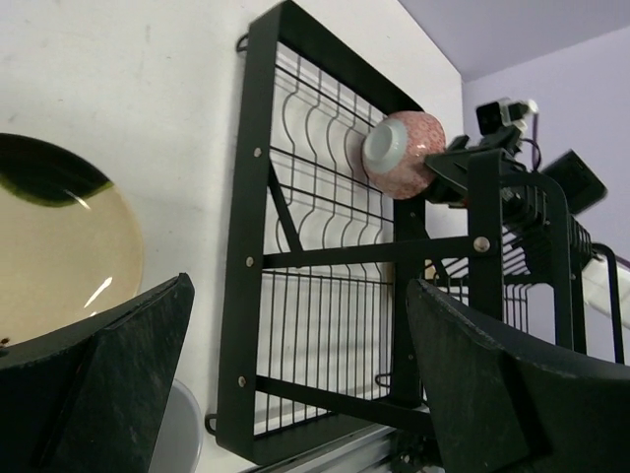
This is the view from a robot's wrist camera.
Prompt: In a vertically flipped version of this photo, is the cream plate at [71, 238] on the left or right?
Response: left

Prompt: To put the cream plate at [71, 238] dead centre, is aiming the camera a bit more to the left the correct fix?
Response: yes

